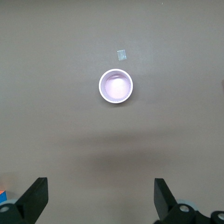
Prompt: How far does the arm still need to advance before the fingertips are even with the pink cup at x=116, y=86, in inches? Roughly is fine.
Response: 16 inches

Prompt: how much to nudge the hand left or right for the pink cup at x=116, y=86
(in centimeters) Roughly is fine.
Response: right: 2 centimeters

